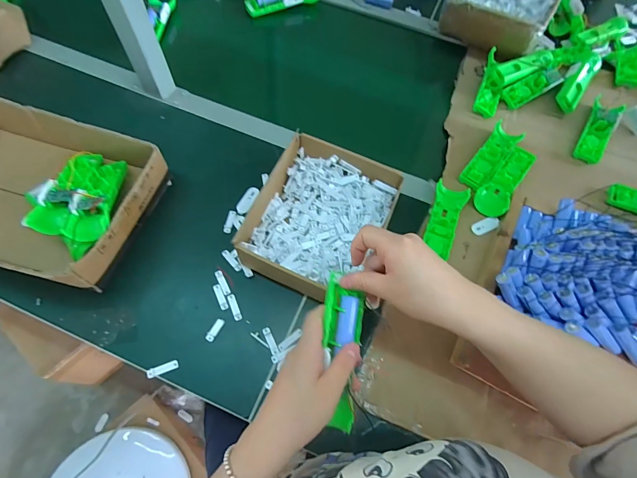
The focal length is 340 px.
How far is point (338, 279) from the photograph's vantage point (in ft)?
1.164

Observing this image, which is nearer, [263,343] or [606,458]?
[606,458]

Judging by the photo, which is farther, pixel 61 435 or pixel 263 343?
pixel 61 435

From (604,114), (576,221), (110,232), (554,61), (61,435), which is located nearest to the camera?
(110,232)

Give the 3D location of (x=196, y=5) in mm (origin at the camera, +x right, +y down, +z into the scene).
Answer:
(-296, -563, 829)

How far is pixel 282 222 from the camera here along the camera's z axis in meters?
0.516

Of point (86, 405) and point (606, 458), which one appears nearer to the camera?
point (606, 458)

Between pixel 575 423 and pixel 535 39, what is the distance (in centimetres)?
69.0

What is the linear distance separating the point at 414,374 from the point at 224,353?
25.1cm

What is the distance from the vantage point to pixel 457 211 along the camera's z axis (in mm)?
533

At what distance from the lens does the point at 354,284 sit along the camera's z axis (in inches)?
13.71

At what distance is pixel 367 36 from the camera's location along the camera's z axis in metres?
0.807

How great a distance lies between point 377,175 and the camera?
52.2cm

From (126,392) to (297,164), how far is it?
98.3 cm

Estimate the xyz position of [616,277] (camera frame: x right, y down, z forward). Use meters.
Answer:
(0.399, 0.052, 0.459)

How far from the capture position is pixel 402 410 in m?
0.434

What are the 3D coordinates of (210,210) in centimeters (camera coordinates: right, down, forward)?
(-16.8, -4.5, 53.2)

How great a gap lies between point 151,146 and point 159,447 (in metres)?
0.857

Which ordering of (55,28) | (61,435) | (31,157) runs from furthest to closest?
(61,435) → (55,28) → (31,157)

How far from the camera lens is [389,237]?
0.323 metres

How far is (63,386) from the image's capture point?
1.029 m

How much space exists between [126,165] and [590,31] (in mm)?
999

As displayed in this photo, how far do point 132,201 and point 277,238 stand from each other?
0.198 m
